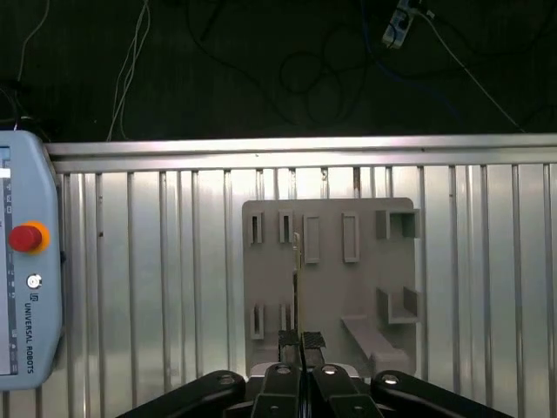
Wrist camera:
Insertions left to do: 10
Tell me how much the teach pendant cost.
I can't tell what the pendant cost from a photo.
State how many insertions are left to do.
There are 10 insertions left to do.
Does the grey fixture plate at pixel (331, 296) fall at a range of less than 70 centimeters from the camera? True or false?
true
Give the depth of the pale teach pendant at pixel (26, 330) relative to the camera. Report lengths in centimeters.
38.8
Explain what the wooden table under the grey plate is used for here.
The table is ribbed metal rather than wood, and it supports the grey plate.
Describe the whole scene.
A black gripper reaches over a grey plate with raised slots and holders, which sits on a ribbed metal table. Part of a blue-grey Universal Robots teach pendant is at the left. Beyond the table's edge is a dark area with loose cables.
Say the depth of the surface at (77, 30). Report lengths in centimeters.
125.4
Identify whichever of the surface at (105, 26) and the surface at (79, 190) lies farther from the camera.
surface at (105, 26)
